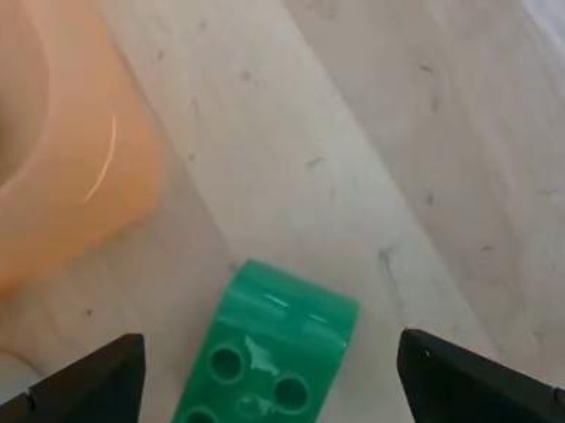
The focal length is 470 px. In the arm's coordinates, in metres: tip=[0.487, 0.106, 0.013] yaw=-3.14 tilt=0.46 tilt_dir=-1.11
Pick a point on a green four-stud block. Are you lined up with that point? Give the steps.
Green four-stud block: pixel (263, 377)
Going straight down, the gripper lands at: (269, 346)
Offset right in the picture ≈ -0.001 m
Offset up in the picture ≈ -0.006 m
Picture right, in the arm's axes = (cos(yaw), sin(yaw)) = (cos(-3.14), sin(-3.14)) = (-1.000, -0.002)
Picture up, in the arm's axes = (-sin(yaw), cos(yaw)) = (0.002, -1.000)
Move = offset right · picture right + offset up · picture up = -0.001 · (-1.000, -0.002) + (-0.006) · (0.002, -1.000) = (0.001, 0.006) m
Goal = tip + move = (0.487, 0.106) + (0.001, 0.006) = (0.488, 0.112) m
Length of the move = √(0.001² + 0.006²) = 0.006 m
Lined up (within 0.02 m)? 0.006 < 0.02, so yes
